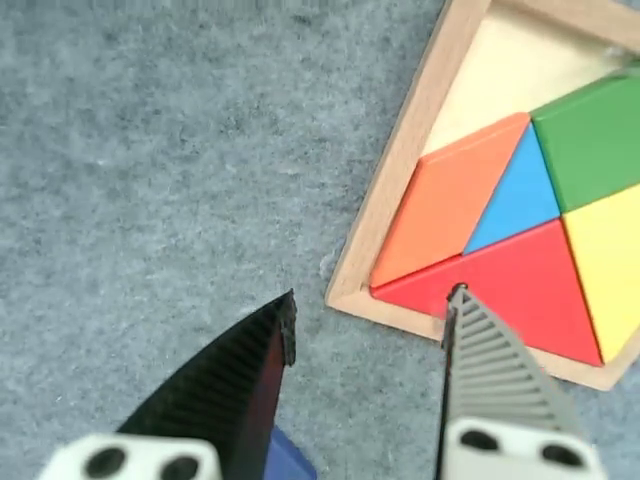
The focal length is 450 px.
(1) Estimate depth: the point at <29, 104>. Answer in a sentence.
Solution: In camera coordinates, the point at <29, 104> has a depth of 147 millimetres.
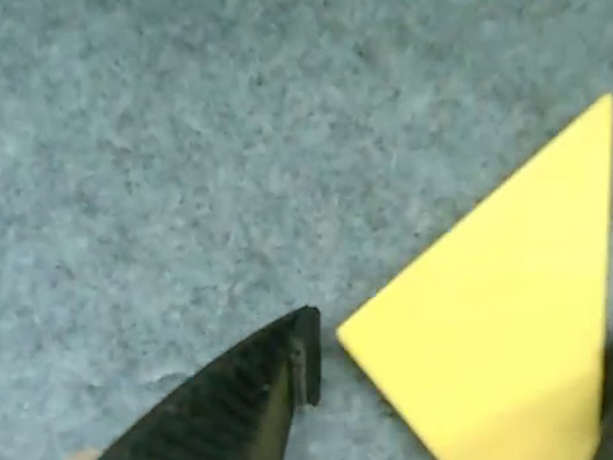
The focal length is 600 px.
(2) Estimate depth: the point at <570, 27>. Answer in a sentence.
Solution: In camera coordinates, the point at <570, 27> has a depth of 118 millimetres.
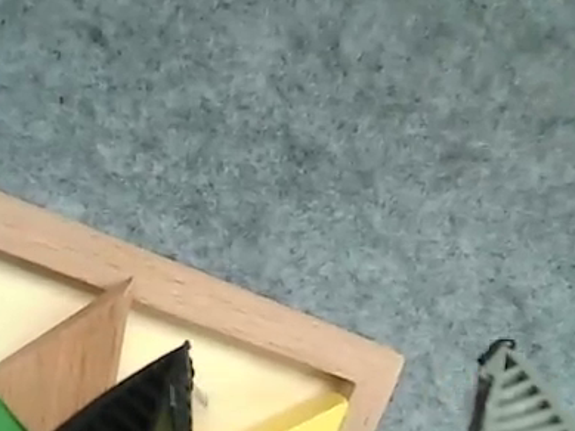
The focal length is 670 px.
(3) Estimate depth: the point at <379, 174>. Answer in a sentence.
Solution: In camera coordinates, the point at <379, 174> has a depth of 157 millimetres.
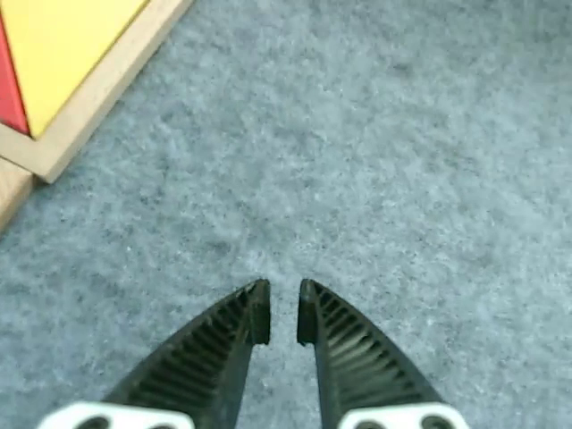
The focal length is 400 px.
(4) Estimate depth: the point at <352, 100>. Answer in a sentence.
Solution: In camera coordinates, the point at <352, 100> has a depth of 181 millimetres.
